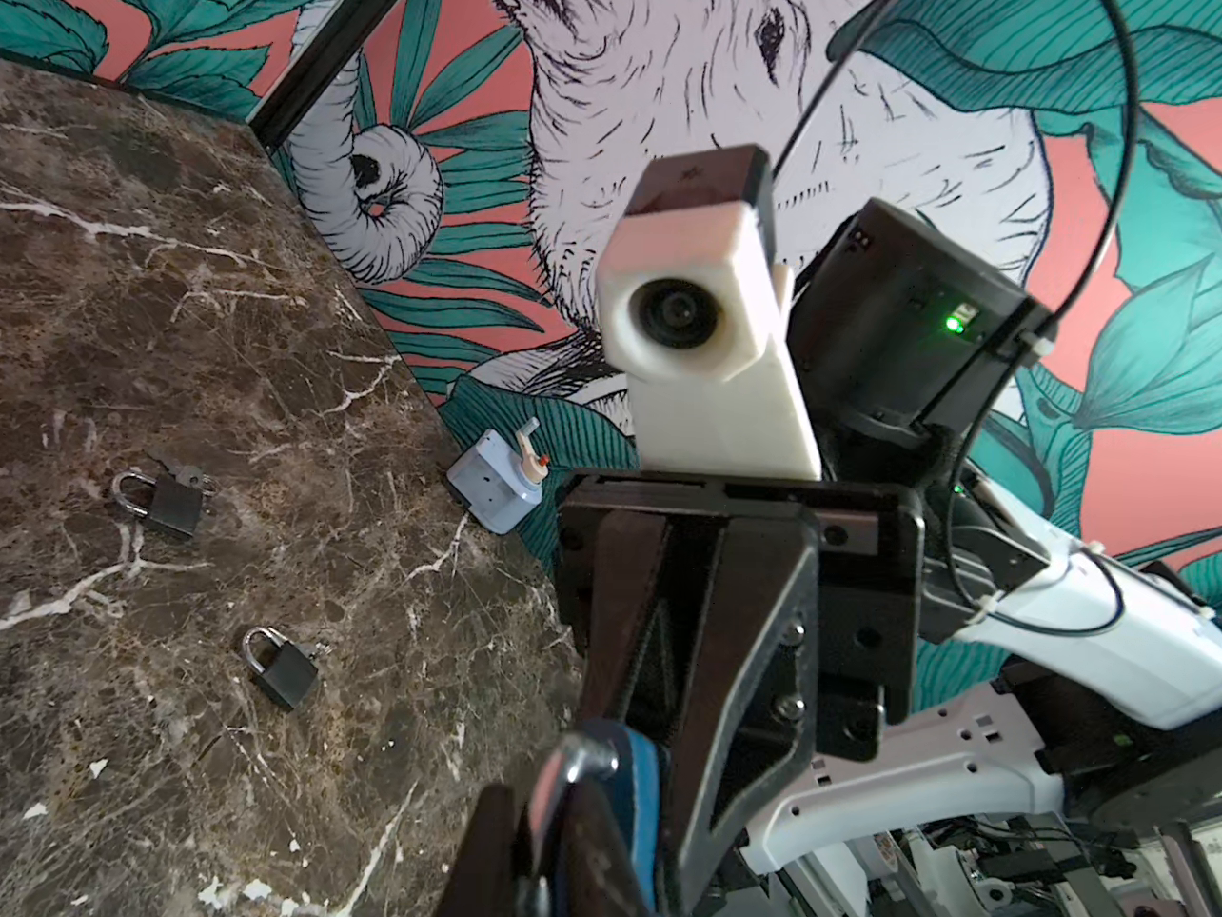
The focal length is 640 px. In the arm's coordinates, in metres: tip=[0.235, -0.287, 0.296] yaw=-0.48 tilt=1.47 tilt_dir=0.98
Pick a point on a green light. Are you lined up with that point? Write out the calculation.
Green light: at (958, 325)
Spot straight below the gripper: below the image
Offset right in the image ≈ 0.084 m
Offset up in the image ≈ 0.136 m
Image right, in the arm's axes = (cos(yaw), sin(yaw)) = (cos(-0.48), sin(-0.48)) = (0.887, -0.462)
Image up, in the arm's axes = (-sin(yaw), cos(yaw)) = (0.462, 0.887)
Move = offset right · image right + offset up · image up = 0.084 · (0.887, -0.462) + 0.136 · (0.462, 0.887) = (0.137, 0.082) m
Goal = tip + move = (0.235, -0.287) + (0.137, 0.082) = (0.372, -0.205) m
Distance to move = √(0.137² + 0.082²) = 0.160 m
Lined up (within 0.02 m)? 0.160 ≥ 0.02, so no
